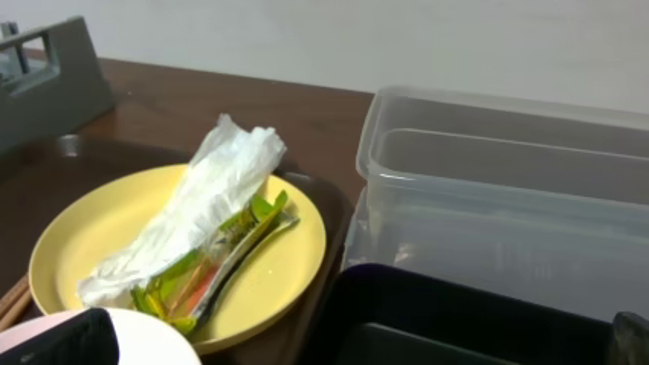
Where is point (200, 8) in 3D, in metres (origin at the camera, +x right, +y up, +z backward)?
(-0.148, 0.210, -0.603)

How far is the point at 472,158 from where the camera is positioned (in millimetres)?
375

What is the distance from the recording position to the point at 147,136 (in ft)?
1.627

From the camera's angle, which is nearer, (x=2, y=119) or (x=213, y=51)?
(x=2, y=119)

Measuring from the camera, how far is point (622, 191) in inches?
14.00

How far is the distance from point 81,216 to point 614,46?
1.754 ft

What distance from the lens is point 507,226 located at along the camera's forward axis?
28.3cm

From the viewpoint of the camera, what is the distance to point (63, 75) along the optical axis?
0.478m

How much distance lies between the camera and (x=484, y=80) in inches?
22.25

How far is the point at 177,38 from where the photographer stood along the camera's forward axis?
631mm

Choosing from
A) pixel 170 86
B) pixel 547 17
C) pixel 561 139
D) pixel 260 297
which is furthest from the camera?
pixel 170 86

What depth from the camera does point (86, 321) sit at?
92mm

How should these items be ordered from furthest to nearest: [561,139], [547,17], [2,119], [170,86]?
[170,86] → [547,17] → [2,119] → [561,139]

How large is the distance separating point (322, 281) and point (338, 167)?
0.158 m

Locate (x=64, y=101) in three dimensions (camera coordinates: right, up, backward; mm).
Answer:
(-247, 78, -485)

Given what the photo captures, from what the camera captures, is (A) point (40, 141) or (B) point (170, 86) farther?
(B) point (170, 86)

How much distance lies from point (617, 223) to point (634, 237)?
1.9 cm

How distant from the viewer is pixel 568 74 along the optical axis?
1.765 feet

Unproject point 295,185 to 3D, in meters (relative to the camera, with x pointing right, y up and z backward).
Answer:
(-0.023, -0.002, -0.410)

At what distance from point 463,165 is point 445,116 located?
0.145 feet

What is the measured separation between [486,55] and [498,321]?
364mm

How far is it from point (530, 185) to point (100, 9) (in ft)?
1.836

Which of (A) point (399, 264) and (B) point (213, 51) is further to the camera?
(B) point (213, 51)
